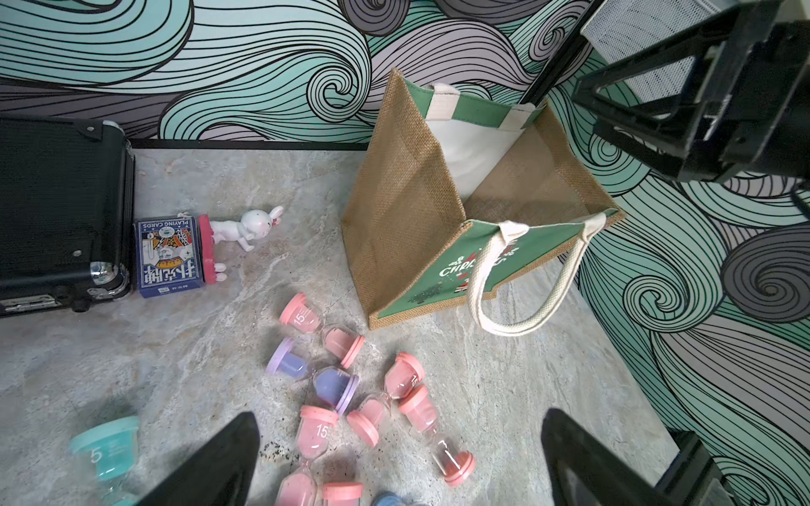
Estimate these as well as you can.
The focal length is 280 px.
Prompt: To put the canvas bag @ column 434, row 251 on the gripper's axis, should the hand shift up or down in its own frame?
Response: down

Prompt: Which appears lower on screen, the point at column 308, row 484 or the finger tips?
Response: The point at column 308, row 484

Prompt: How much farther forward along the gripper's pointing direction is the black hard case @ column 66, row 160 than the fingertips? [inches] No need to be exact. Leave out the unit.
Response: 10

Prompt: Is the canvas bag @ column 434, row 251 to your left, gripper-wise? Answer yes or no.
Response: No

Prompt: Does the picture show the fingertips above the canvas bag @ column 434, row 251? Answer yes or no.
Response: No

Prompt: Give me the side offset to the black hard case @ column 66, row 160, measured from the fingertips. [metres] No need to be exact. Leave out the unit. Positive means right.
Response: -0.36

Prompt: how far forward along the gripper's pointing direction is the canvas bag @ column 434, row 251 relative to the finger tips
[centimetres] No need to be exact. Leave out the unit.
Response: 18

